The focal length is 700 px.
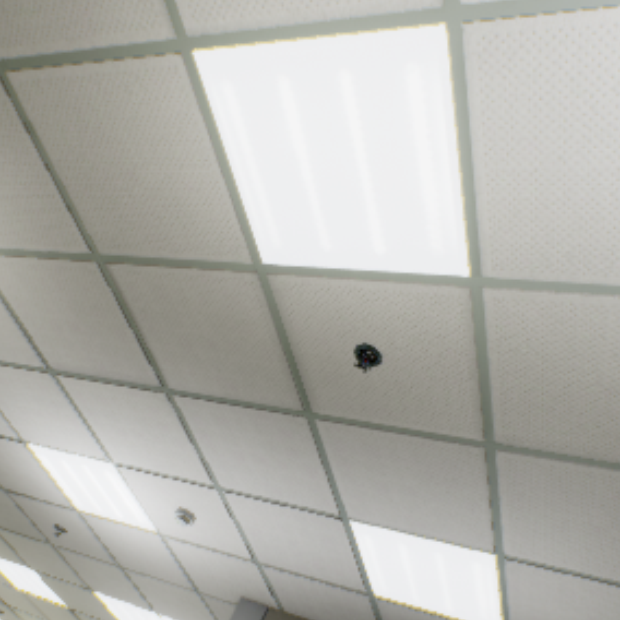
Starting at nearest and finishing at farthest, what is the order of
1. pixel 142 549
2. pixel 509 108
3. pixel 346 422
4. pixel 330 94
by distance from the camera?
pixel 509 108
pixel 330 94
pixel 346 422
pixel 142 549

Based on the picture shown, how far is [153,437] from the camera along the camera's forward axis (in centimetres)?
479

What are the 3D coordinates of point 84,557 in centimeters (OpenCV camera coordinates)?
(-246, 272, 728)

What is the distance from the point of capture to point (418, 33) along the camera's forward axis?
231cm

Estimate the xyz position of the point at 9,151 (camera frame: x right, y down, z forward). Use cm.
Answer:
(-146, -74, 347)

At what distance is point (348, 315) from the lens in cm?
323

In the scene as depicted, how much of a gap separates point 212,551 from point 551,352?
3.84 metres

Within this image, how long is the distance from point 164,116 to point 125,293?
1206 mm

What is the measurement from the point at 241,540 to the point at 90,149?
332 centimetres

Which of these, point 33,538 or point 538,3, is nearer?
point 538,3

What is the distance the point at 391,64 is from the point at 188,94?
0.84 metres

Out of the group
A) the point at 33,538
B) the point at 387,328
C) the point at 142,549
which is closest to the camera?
the point at 387,328

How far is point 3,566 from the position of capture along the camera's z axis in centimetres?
898

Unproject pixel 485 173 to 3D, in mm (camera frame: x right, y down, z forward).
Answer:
(607, -454, 2514)

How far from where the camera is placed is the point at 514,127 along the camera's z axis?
237 cm

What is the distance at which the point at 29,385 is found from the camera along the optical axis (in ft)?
16.6

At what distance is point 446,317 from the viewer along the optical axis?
300 cm

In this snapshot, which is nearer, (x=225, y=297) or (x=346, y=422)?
(x=225, y=297)

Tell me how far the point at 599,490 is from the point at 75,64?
301 centimetres

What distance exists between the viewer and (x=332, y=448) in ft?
13.1

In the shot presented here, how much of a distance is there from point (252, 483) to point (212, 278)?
5.89 ft

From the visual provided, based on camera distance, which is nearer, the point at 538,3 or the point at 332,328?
the point at 538,3

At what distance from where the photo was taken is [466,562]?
165 inches
